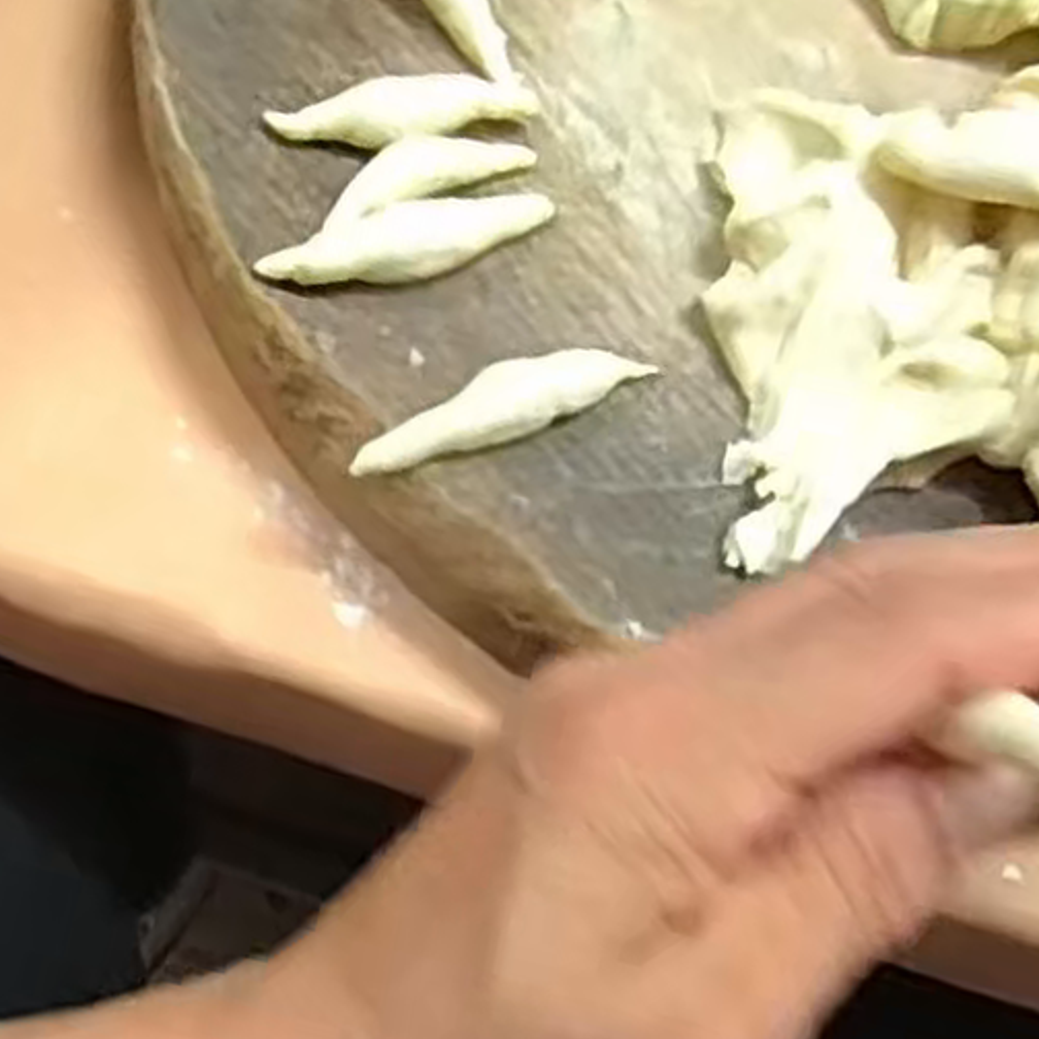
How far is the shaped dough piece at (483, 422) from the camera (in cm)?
28.4
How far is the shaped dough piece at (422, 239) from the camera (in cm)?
29.4
